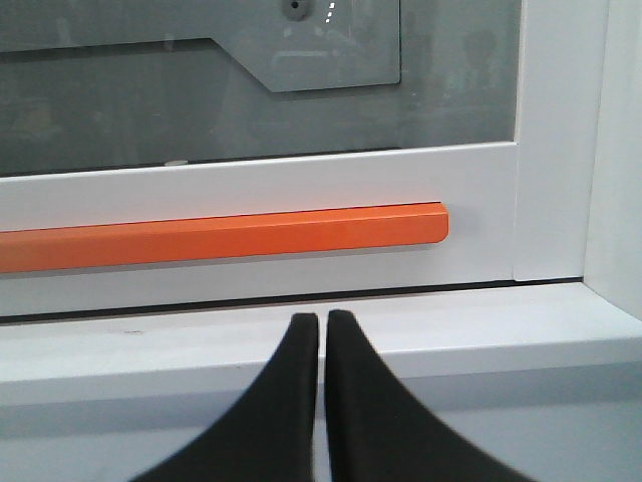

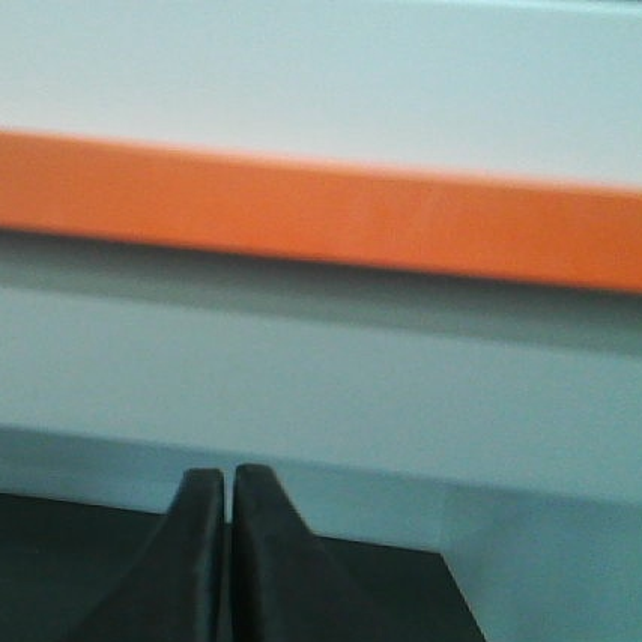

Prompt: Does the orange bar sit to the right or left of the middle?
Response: Right

